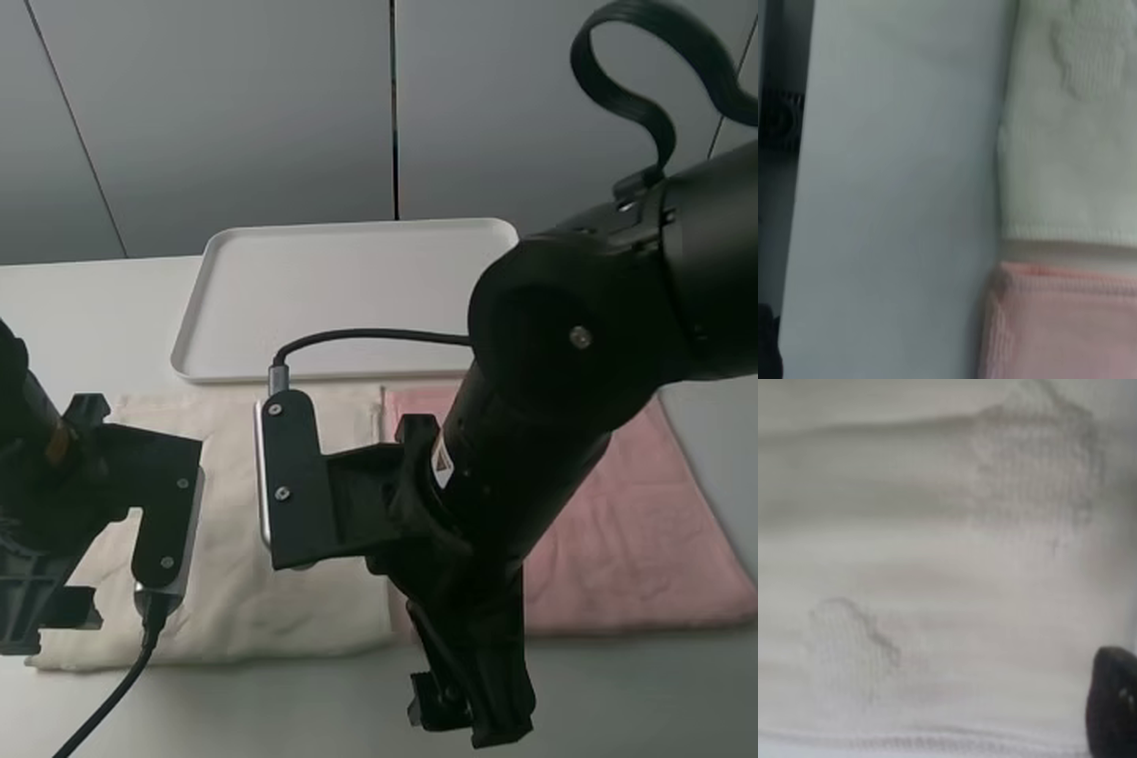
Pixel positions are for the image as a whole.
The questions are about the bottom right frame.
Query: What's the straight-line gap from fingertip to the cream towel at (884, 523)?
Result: 3.7 cm
